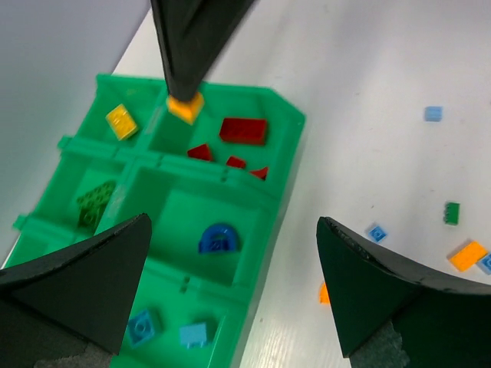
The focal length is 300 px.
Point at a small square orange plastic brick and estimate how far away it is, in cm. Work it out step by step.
Position in the image: (472, 252)
Edges: (455, 266), (481, 246)
Apparent span = √((481 − 455)² + (266 − 246)²) = 33 px
Real span ≈ 3.3 cm
Depth = focal length × real span ÷ apparent span = 300 × 3.3 ÷ 33 = 30.0 cm
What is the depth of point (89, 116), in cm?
48.4
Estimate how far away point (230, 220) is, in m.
0.40
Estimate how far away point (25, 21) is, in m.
0.43
